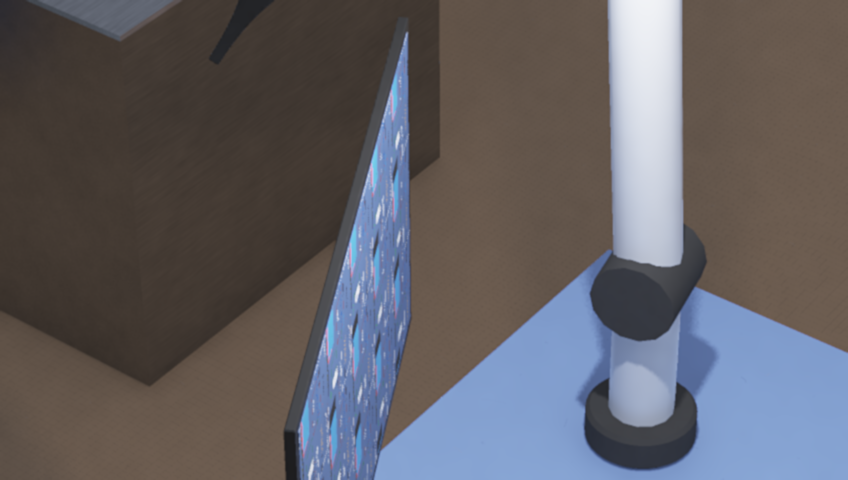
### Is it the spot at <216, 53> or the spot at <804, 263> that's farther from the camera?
spot at <804, 263>

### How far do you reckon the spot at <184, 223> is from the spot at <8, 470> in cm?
38

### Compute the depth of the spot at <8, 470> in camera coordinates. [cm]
347

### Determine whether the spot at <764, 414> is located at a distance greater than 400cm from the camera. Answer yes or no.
No.

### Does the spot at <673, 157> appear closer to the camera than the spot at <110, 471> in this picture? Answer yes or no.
Yes.

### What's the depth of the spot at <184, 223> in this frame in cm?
352

